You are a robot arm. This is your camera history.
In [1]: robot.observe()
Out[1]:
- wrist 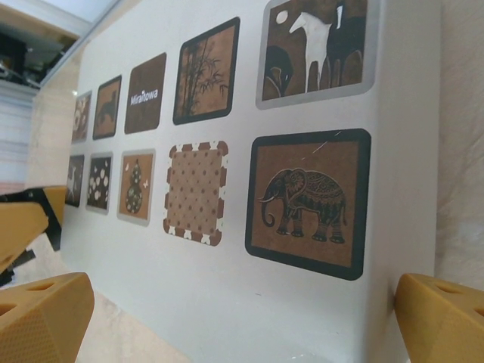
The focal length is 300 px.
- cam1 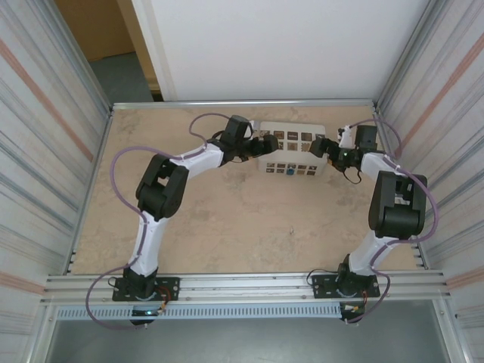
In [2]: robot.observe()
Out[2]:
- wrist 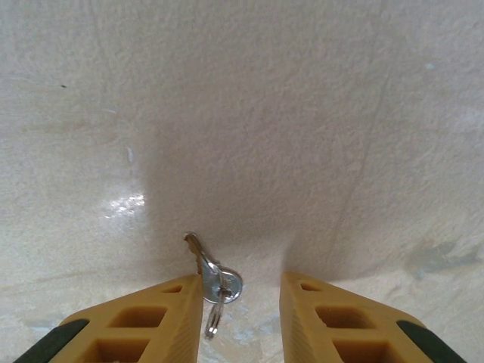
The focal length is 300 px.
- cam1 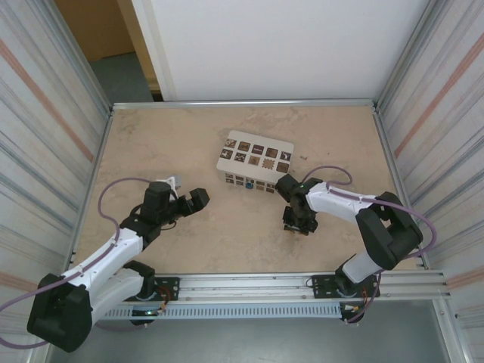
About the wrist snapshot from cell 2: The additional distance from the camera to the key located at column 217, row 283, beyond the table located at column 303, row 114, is 1.0 inches.
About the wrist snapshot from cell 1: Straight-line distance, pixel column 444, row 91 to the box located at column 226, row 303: 5.3 inches.
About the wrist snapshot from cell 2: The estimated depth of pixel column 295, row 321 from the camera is 2.8 inches.
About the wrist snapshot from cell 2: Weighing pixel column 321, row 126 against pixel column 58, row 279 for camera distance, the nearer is pixel column 321, row 126.
